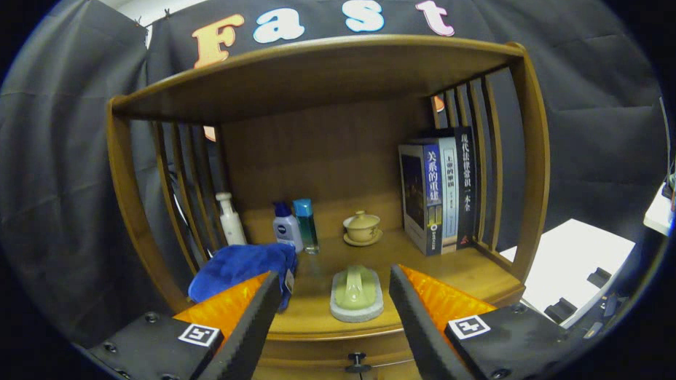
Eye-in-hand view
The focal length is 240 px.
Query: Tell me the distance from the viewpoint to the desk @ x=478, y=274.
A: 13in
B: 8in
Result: A
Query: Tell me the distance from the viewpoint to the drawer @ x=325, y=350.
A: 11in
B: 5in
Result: A
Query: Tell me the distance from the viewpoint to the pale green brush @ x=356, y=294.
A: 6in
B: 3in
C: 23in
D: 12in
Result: D
